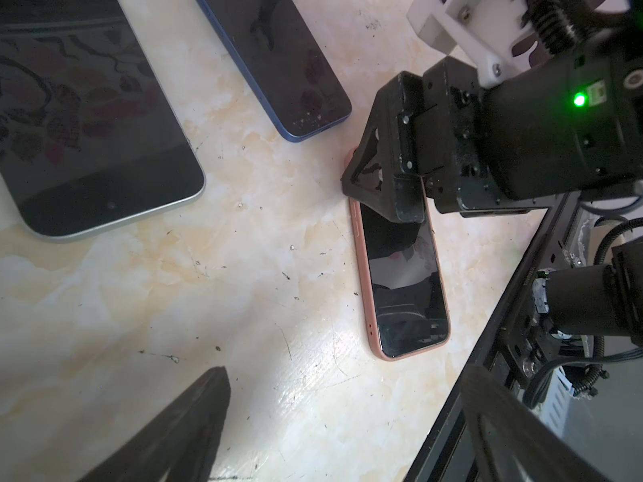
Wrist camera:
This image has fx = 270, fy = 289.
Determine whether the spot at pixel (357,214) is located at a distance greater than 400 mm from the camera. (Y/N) N.
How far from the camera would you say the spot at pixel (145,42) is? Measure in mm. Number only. 160
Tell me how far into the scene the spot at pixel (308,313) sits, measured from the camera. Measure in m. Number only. 0.170
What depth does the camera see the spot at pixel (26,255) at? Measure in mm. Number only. 121
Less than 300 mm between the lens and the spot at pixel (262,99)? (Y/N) Y.
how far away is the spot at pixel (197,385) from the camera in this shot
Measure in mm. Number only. 85
